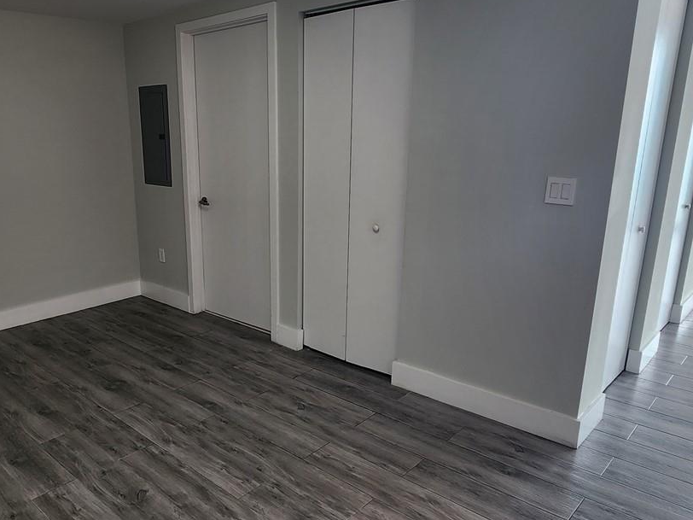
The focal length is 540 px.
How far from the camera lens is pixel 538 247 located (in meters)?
2.77

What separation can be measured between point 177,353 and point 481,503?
7.20 feet

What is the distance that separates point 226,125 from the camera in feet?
13.1

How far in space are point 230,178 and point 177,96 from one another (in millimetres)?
806

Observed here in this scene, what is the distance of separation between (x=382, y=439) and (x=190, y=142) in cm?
274

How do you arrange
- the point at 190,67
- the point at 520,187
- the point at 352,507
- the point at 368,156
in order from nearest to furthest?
the point at 352,507 < the point at 520,187 < the point at 368,156 < the point at 190,67

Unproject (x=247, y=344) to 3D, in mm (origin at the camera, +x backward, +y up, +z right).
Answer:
(-3888, -628, -764)

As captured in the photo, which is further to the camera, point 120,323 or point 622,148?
point 120,323

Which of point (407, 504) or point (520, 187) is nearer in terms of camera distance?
point (407, 504)

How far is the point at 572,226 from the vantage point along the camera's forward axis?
2678 millimetres

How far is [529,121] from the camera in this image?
8.91ft

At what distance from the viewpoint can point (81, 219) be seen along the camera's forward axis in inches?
170

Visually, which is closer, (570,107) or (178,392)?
(570,107)

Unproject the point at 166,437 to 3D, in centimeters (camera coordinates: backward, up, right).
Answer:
(-264, -92, -95)

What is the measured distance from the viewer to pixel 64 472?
7.54 feet

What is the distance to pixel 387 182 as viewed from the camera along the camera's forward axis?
3.25 metres

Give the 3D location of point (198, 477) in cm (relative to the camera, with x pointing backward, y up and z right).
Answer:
(-236, -100, -70)

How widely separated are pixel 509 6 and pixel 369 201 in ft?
4.00

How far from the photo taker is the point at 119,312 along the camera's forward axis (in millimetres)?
4371

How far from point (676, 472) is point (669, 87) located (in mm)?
2049

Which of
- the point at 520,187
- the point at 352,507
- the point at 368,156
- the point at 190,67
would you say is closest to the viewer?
the point at 352,507

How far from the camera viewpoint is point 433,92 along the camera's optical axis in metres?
2.96

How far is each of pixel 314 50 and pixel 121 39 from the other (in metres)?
2.10
